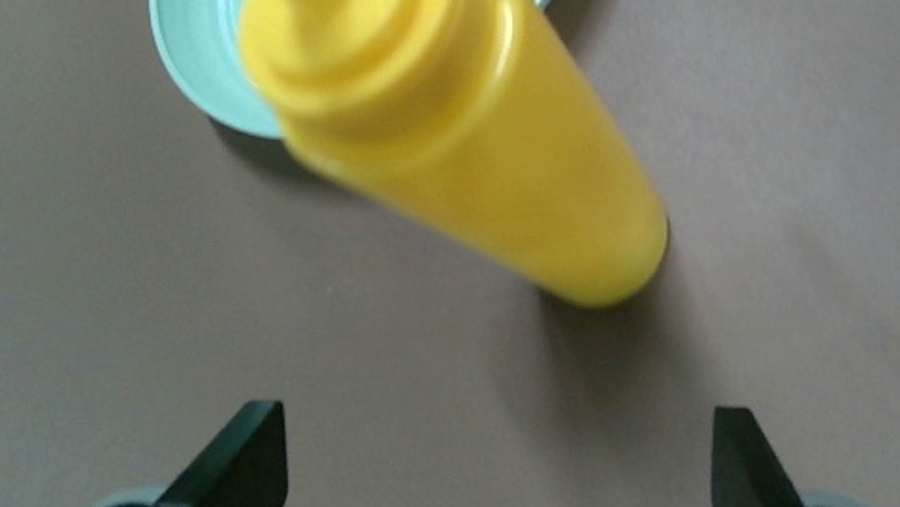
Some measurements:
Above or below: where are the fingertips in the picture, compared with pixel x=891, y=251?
below
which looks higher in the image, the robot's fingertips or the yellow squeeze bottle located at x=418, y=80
the yellow squeeze bottle located at x=418, y=80
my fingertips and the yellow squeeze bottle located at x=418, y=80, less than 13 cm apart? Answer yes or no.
yes
